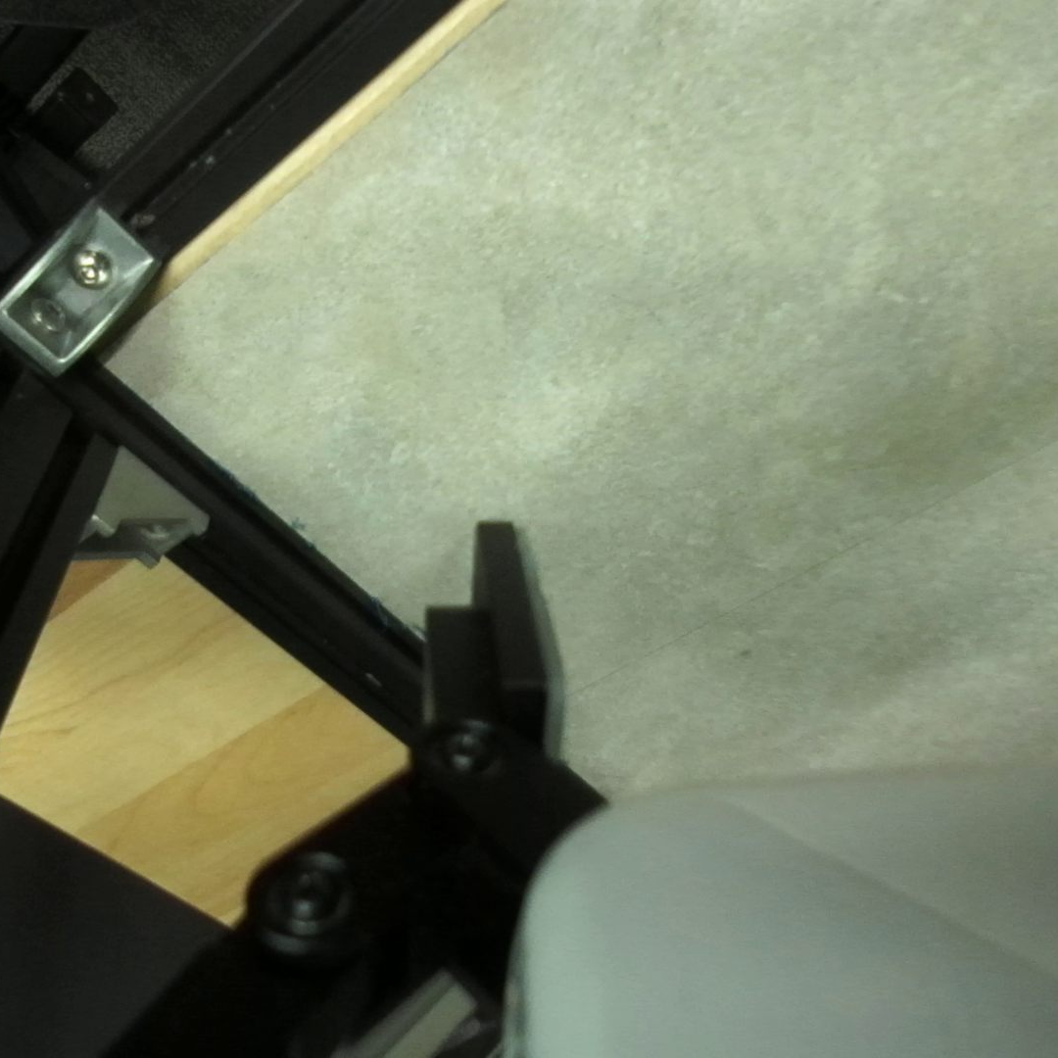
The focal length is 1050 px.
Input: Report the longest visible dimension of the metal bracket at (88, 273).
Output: 0.034 meters
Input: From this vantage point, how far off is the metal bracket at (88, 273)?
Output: 0.230 meters
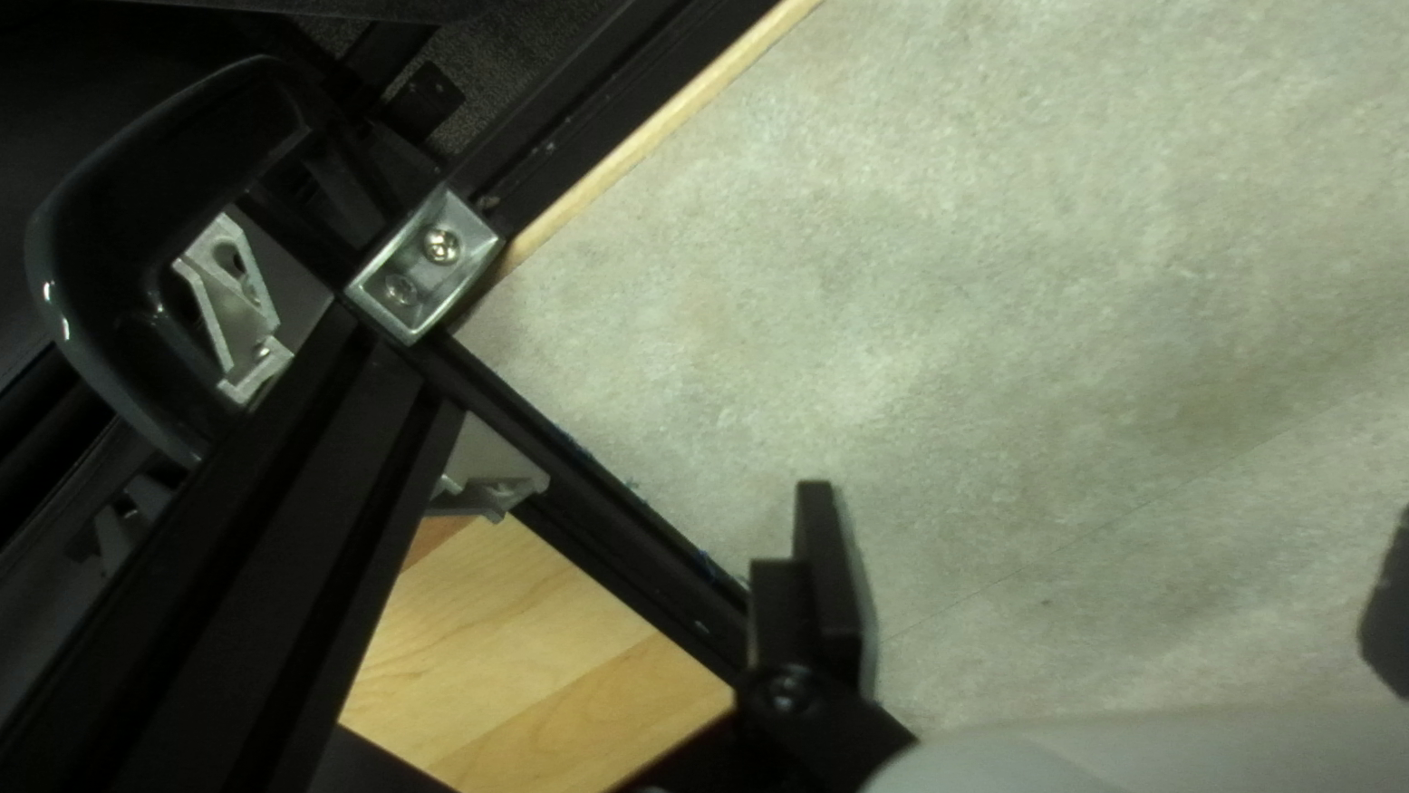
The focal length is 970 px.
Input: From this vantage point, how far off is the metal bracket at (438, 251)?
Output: 0.230 meters
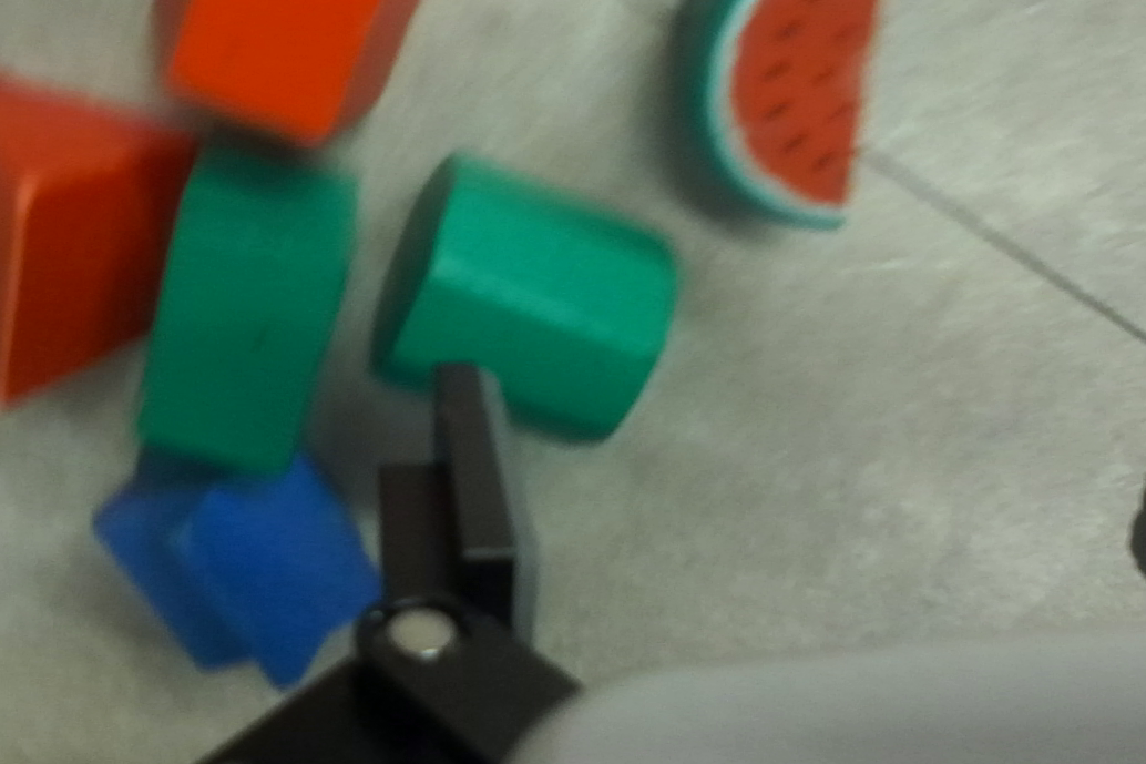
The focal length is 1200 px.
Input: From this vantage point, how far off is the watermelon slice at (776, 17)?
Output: 0.176 meters
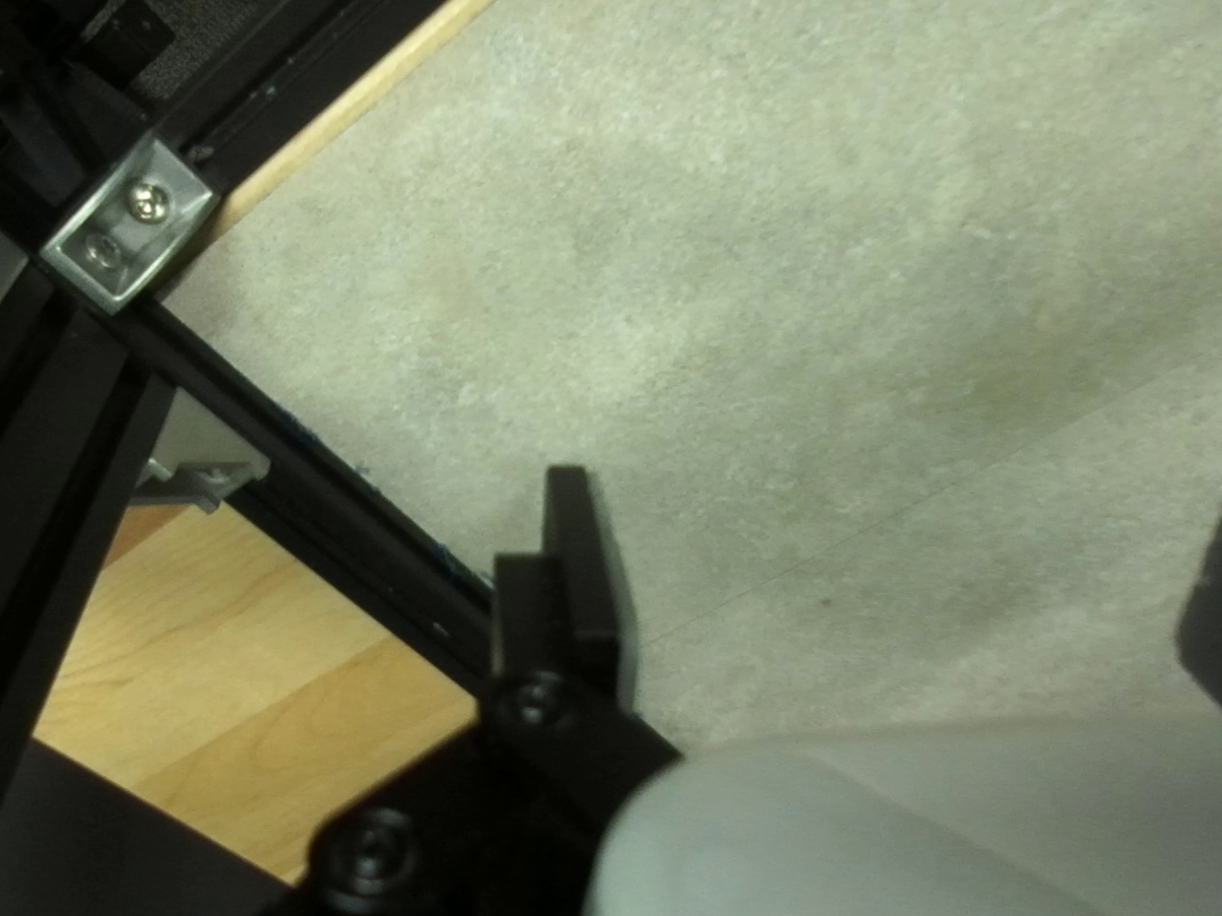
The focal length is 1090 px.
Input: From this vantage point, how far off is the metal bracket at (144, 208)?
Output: 0.230 meters
